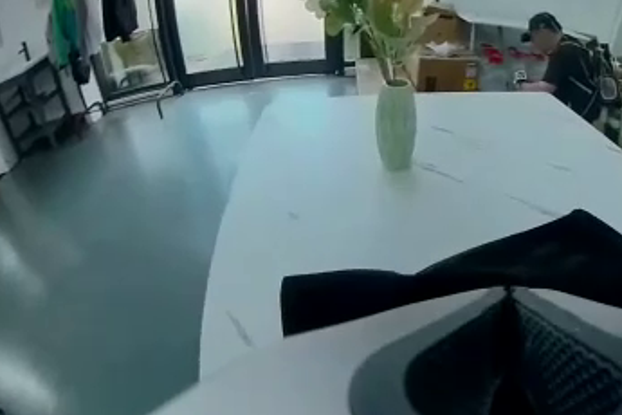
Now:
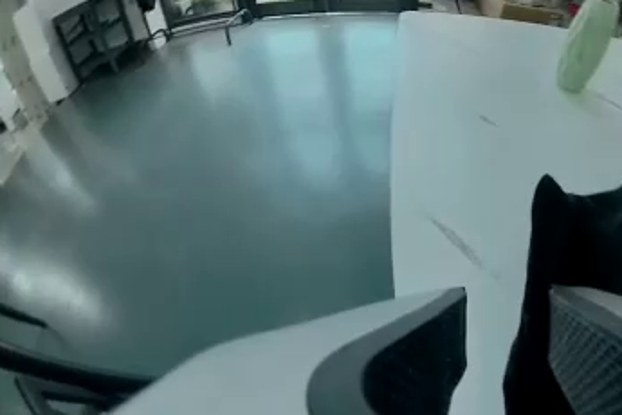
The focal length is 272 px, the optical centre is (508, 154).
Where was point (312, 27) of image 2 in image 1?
[241, 95]
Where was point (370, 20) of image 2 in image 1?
[297, 84]
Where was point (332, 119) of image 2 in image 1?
hidden
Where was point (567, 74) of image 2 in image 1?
[383, 155]
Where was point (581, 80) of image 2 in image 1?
[401, 158]
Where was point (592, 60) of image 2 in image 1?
[401, 138]
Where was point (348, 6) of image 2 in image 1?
[275, 71]
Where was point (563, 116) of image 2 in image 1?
[374, 200]
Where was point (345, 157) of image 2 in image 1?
hidden
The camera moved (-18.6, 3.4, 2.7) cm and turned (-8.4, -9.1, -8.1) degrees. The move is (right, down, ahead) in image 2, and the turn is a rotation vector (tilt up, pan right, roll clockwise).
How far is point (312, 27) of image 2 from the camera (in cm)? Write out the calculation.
Same point in image 1: (241, 95)
Lens distortion: too large to triangulate
Estimated depth ≈ 194.8 cm
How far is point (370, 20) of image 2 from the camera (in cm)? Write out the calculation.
Same point in image 1: (297, 84)
Lens distortion: too large to triangulate
Estimated depth ≈ 223.8 cm
